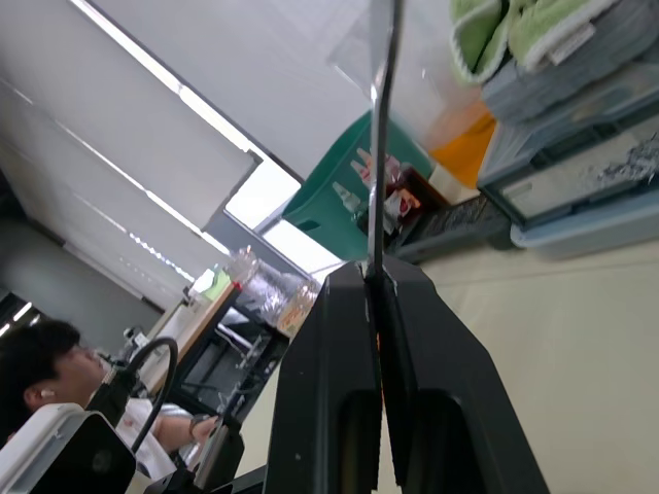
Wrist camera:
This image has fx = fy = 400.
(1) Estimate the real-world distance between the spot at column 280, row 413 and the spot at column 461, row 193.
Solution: Roughly 0.547 metres
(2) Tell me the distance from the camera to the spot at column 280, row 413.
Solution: Roughly 0.060 metres
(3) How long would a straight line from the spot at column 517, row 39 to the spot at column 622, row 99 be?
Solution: Roughly 0.082 metres
